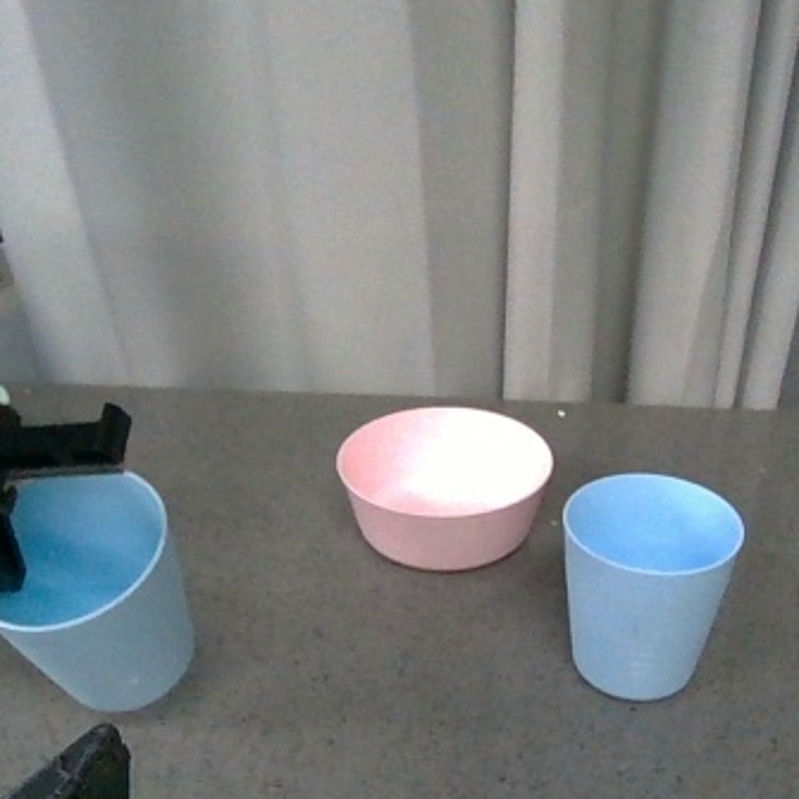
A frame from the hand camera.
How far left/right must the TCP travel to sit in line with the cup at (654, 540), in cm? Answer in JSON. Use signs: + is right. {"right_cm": 9.4}
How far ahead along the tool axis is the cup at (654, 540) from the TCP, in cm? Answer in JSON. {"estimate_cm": 31.8}
